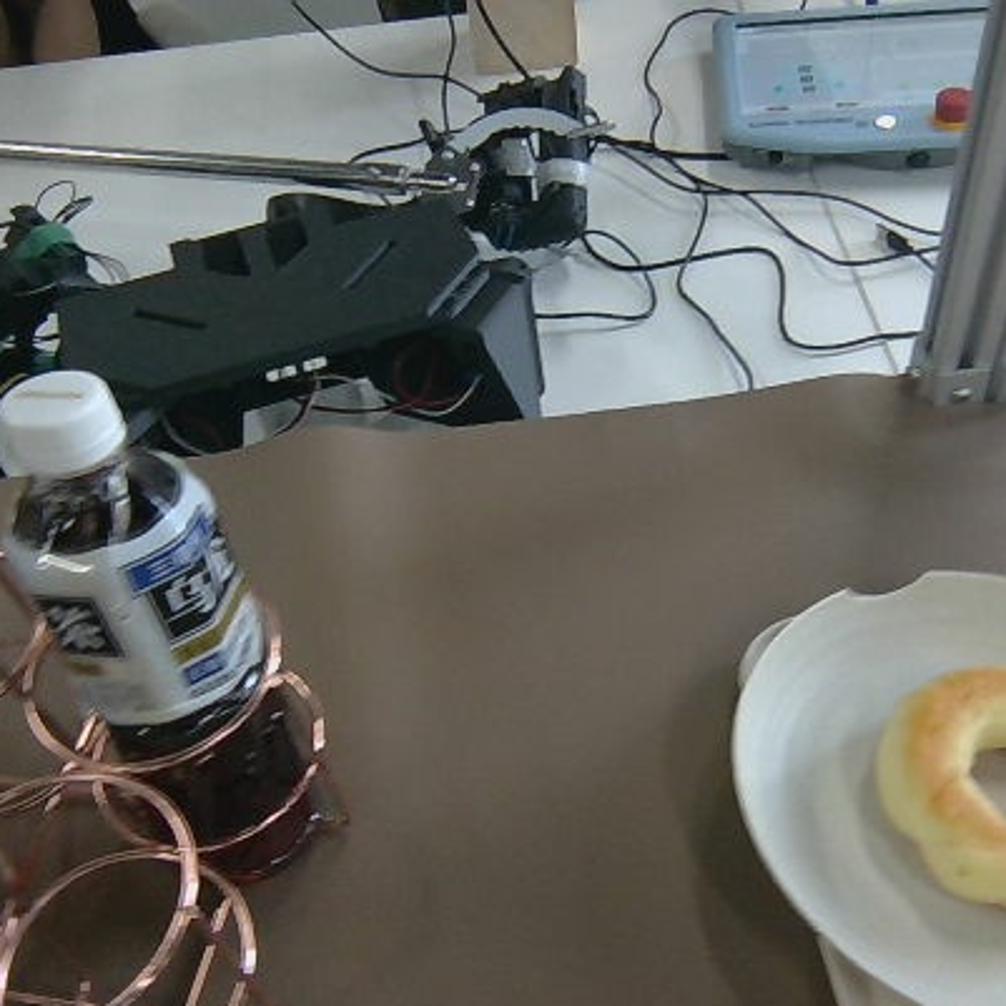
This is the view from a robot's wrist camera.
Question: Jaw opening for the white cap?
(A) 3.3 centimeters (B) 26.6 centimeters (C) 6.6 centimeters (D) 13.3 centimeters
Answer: A

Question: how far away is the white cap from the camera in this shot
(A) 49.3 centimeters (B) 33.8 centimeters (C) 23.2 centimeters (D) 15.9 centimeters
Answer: B

